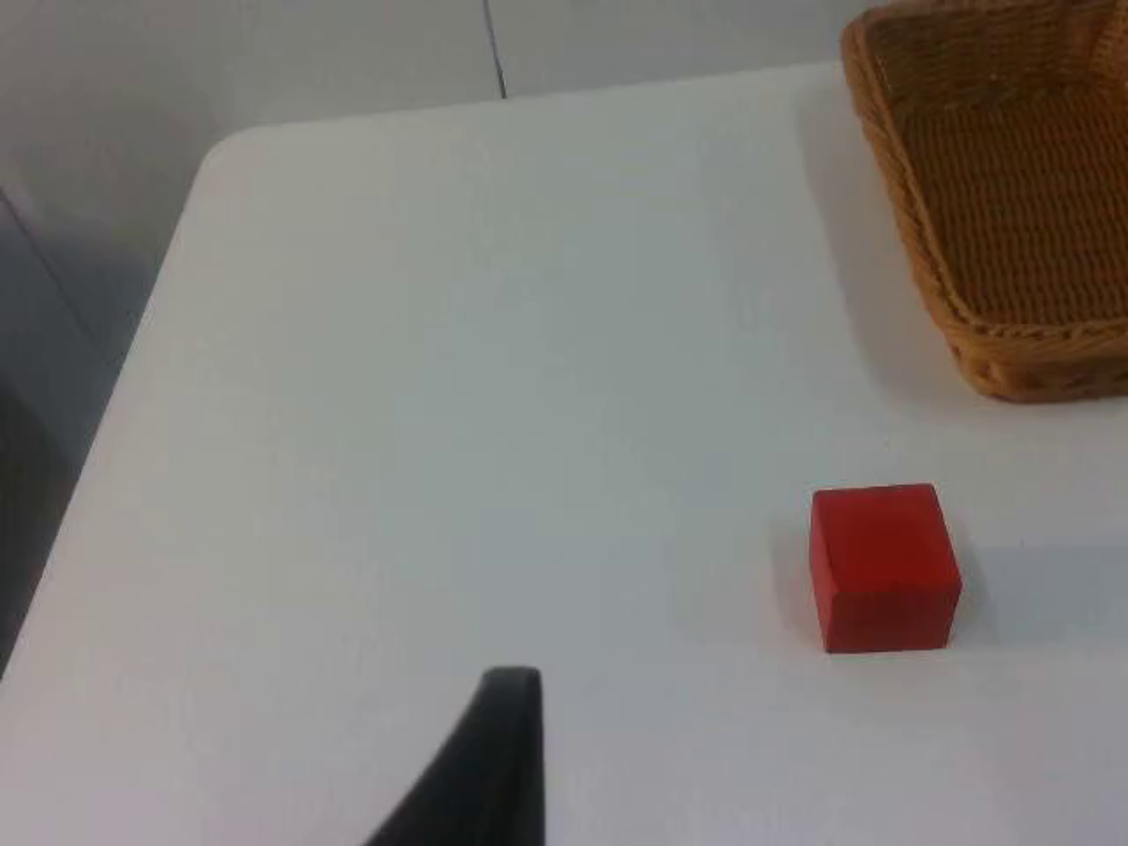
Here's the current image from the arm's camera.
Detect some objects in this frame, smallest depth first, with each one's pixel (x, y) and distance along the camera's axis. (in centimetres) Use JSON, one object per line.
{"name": "red cube", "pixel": [885, 571], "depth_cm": 41.4}
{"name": "brown wicker basket", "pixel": [996, 131], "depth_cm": 64.9}

